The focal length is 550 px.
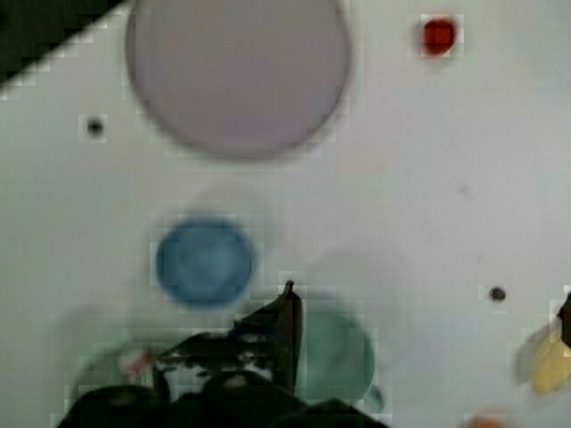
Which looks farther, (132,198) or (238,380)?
(132,198)

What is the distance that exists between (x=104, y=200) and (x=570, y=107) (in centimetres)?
50.8

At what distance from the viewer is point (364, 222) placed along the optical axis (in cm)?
59.8

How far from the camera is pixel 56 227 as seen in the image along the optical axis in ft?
1.930

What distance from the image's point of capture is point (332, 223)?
601 mm

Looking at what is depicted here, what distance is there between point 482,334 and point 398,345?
9.3cm

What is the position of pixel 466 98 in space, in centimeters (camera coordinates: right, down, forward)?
(19.7, -12.6, 58.8)

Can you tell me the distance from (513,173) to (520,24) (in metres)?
0.164

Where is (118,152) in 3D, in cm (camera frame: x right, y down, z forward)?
(-17.2, -6.4, 58.2)

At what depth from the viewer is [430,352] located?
0.595 metres

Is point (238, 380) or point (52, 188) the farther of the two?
point (52, 188)

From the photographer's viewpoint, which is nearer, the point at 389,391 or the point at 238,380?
the point at 238,380

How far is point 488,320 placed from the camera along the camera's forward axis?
0.592m

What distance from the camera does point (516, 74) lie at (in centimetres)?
58.5

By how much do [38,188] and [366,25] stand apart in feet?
1.274

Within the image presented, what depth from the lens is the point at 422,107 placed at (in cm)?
59.6

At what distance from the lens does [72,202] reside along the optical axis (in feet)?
1.923

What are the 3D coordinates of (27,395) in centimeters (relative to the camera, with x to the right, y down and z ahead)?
(-26.5, 18.7, 59.0)

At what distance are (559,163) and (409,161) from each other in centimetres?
16.3

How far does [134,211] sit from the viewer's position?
1.914ft

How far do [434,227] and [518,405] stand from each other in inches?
8.45
